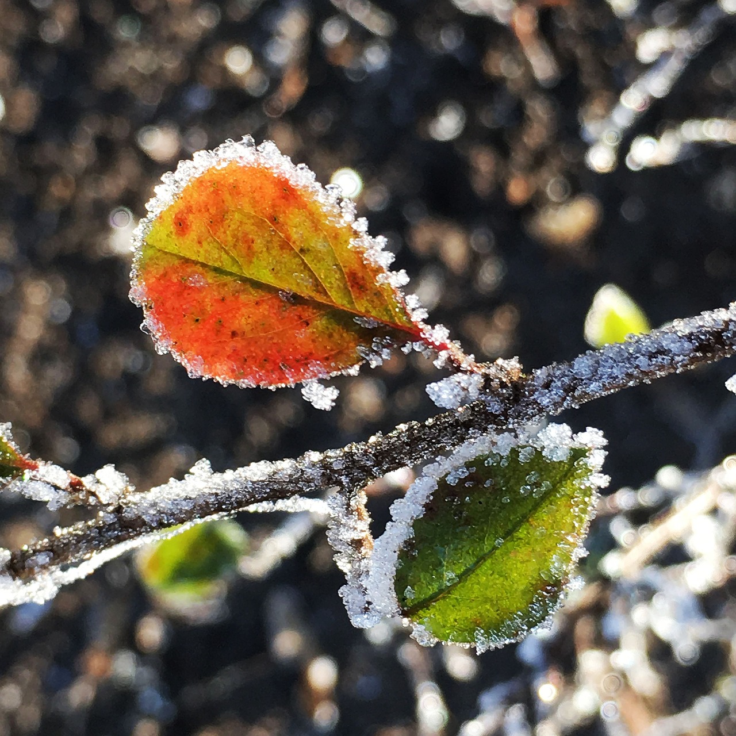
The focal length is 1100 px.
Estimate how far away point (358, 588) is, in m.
0.065
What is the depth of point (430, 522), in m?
0.064
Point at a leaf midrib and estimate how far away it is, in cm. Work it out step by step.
Position in the image: (304, 296)
Edges: (149, 244), (421, 334)
Size in the image = √((421 - 149)² + (334 - 244)²) = 287 px
Actual size ≈ 1.7 cm
Distance from the camera = focal length × actual size / size in the image = 1100 × 1.7 / 287 = 6.5 cm
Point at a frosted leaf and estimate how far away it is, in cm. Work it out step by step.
Position in the image: (267, 265)
Edges: (144, 218), (457, 362)
Size in the image = √((457 - 144)² + (362 - 218)²) = 345 px
Actual size ≈ 2.0 cm
Distance from the camera = focal length × actual size / size in the image = 1100 × 2.0 / 345 = 6.4 cm
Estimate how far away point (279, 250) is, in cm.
6.4
